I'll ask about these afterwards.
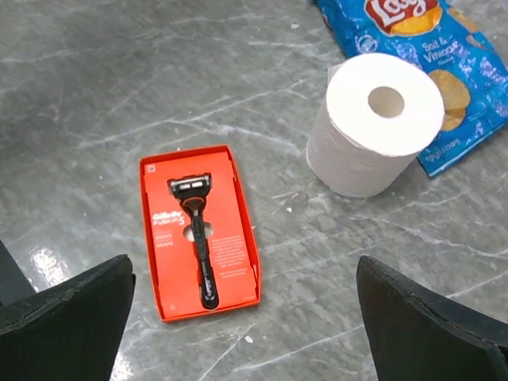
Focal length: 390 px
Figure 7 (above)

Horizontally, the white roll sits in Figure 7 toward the right.
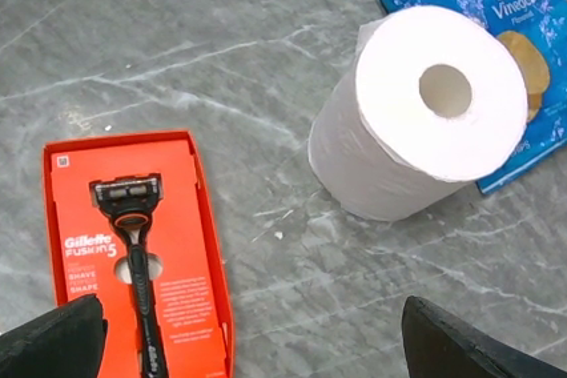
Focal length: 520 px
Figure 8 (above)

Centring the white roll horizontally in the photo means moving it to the left.
